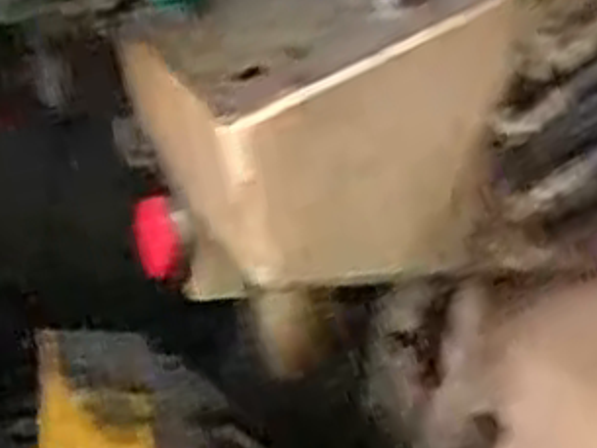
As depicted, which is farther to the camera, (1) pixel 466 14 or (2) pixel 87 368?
(2) pixel 87 368

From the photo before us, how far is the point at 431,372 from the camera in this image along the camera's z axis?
1374mm

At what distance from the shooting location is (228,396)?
51.89 inches

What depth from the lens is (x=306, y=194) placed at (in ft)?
2.90

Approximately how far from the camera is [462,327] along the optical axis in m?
1.38

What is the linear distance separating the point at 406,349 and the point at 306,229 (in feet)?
1.62

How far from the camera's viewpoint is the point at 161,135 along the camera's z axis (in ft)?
3.29

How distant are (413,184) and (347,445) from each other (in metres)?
0.46

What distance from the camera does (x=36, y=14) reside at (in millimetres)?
1070

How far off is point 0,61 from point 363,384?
1.652ft

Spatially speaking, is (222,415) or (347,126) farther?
(222,415)

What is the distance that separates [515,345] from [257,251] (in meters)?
0.54

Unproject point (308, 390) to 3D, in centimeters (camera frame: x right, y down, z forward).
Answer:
(0.9, 16.4, 135.0)

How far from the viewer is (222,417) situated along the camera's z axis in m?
1.28

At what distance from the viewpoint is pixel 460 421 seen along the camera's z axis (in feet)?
4.43

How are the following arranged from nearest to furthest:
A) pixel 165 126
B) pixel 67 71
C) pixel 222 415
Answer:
pixel 165 126 < pixel 67 71 < pixel 222 415

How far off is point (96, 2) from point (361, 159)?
332mm

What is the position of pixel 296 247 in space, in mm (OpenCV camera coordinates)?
(-1, 16, 910)

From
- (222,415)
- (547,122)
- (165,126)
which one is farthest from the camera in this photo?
(222,415)

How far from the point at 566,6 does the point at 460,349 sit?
54.4 centimetres

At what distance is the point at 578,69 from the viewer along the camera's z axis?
2.739 feet

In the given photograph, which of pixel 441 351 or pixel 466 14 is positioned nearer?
pixel 466 14

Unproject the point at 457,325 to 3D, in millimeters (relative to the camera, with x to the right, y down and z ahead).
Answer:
(158, 102, 1383)
